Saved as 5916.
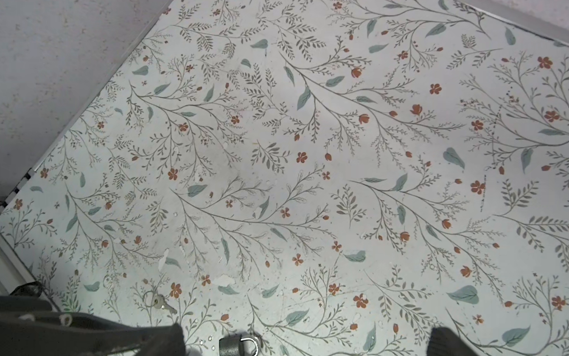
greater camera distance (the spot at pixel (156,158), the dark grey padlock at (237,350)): The spot at pixel (156,158).
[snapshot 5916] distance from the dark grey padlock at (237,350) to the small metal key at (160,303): 133 mm.
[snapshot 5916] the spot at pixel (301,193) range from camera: 404 mm.
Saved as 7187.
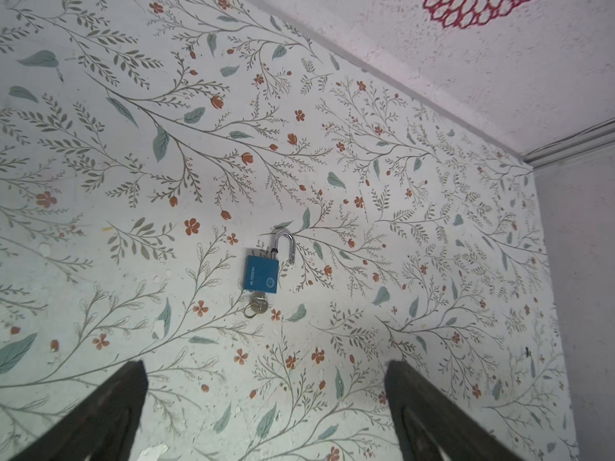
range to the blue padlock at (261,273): 274 mm.
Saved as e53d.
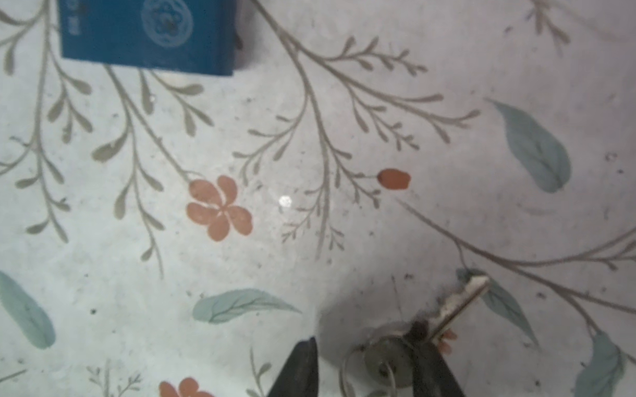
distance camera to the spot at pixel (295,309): 106 mm.
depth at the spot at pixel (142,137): 100 mm.
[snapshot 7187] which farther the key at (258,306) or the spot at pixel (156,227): The key at (258,306).
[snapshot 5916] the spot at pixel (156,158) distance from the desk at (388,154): 365 mm.
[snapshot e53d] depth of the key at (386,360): 105 mm.
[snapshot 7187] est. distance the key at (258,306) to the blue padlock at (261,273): 35 mm.
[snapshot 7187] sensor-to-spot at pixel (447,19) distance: 445 mm.
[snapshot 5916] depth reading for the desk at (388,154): 387 mm.
